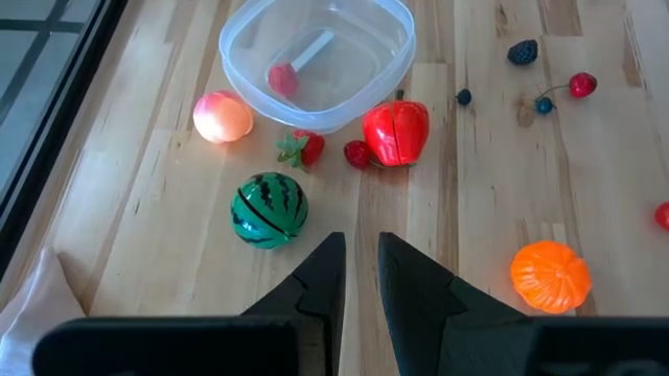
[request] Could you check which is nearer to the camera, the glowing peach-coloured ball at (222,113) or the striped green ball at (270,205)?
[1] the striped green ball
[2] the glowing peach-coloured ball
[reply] 1
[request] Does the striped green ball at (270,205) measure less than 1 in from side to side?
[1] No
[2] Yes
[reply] 1
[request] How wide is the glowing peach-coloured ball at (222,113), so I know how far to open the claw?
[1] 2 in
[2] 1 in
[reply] 1
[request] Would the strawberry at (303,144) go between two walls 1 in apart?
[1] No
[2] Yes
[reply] 1
